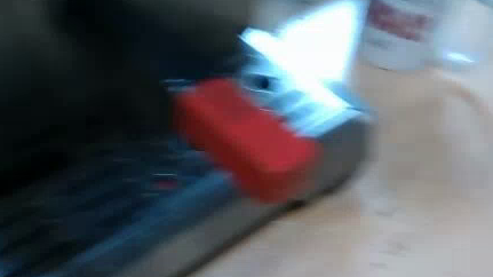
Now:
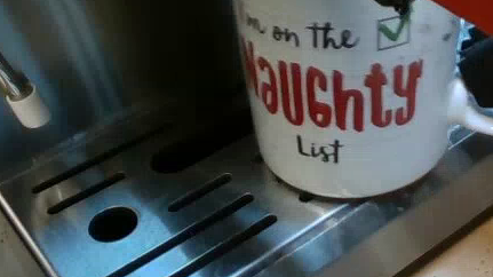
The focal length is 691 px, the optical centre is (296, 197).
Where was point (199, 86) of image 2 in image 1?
[12, 127]
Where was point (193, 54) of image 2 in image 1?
[10, 103]
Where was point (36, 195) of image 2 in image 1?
out of view
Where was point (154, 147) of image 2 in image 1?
out of view
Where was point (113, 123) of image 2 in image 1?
out of view
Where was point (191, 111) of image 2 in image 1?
[5, 149]
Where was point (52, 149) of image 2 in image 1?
out of view
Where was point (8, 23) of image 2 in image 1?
out of view
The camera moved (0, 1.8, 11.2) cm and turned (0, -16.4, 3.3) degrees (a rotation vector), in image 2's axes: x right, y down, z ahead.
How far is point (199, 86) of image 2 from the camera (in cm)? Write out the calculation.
Same point in image 1: (12, 127)
Lens distortion: small
With the camera's turn undone = (12, 127) rotated by (0, 16.4, -3.3) degrees = (221, 142)
Parallax in y = 142 − 86 = 56 px
Pixels from centre = 142 − 197 = -55 px
Depth = (focal length × move down − pixels from centre × move ahead) / parallax = (691 × 1.8 − (-55) × 11.2) / 56 = (1243.8 − (-616)) / 56 = 1859.8 / 56 = 33.2 cm
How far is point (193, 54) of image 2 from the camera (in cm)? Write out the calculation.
Same point in image 1: (10, 103)
Lens distortion: small
With the camera's turn undone = (10, 103) rotated by (0, 16.4, -3.3) degrees = (218, 120)
Parallax in y = 120 − 54 = 66 px
Pixels from centre = 120 − 197 = -77 px
Depth = (focal length × move down − pixels from centre × move ahead) / parallax = (691 × 1.8 − (-77) × 11.2) / 66 = (1243.8 − (-862.4)) / 66 = 2106.2 / 66 = 31.9 cm
